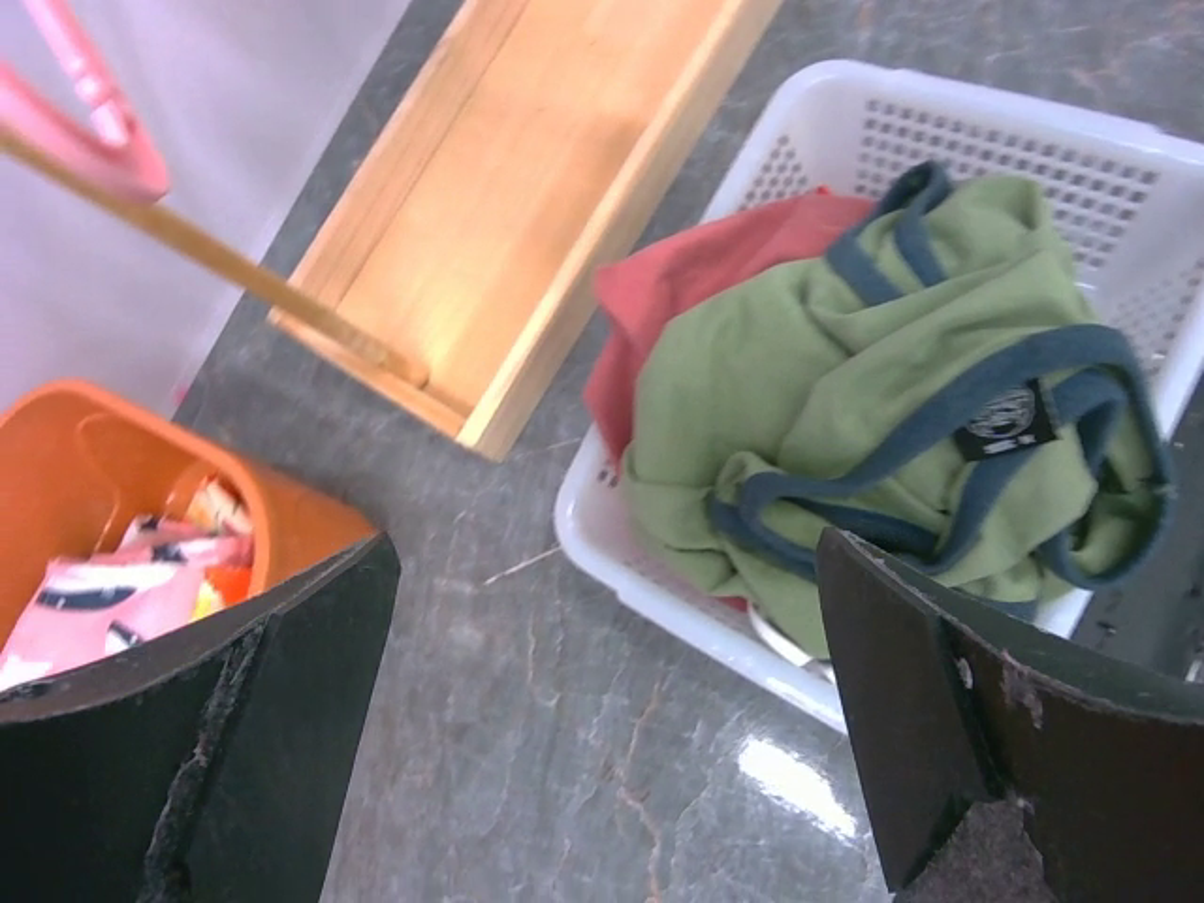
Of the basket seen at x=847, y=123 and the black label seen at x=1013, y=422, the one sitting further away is the basket.
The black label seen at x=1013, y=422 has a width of 21 mm.
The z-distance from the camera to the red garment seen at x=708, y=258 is 415 mm.
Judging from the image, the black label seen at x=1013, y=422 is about 37 mm long.
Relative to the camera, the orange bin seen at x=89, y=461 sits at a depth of 564 mm.
